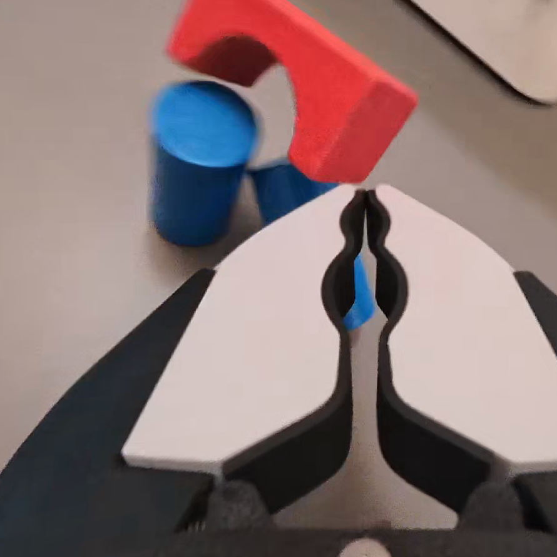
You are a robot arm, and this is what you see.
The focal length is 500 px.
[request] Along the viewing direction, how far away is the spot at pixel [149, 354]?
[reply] around 8.5 cm
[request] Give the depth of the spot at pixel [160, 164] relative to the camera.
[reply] around 15.2 cm
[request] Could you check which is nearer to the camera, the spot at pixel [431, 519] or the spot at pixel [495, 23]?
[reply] the spot at pixel [431, 519]
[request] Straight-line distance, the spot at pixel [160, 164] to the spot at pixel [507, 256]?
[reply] around 16.5 cm
